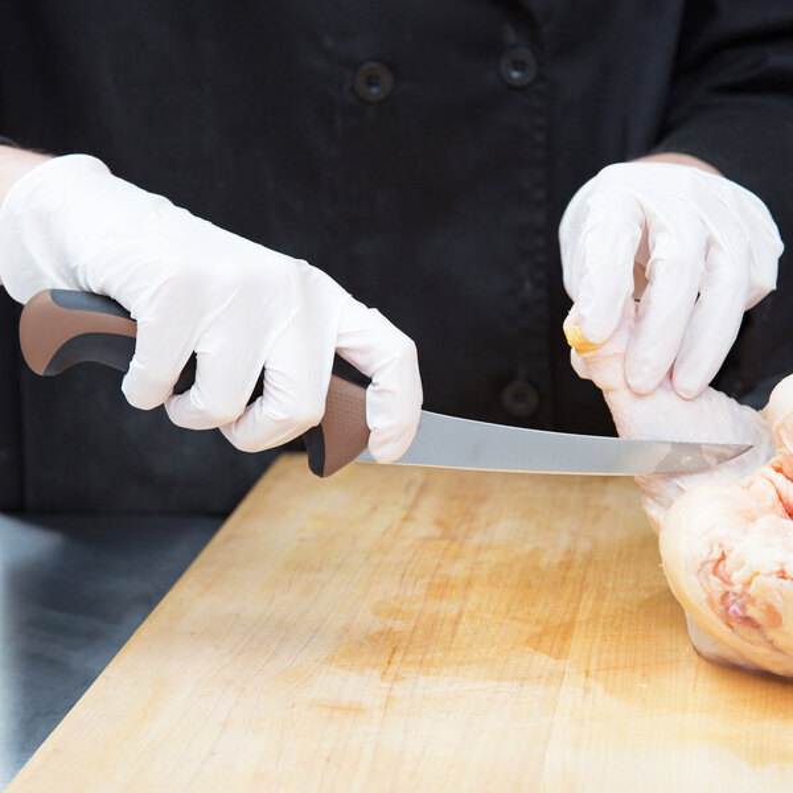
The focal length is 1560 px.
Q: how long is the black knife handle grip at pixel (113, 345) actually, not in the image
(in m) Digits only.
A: 0.136
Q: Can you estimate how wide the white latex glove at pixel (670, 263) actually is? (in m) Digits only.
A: 0.096
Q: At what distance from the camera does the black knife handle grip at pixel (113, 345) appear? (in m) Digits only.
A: 0.589
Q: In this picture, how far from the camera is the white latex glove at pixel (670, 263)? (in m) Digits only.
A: 0.635
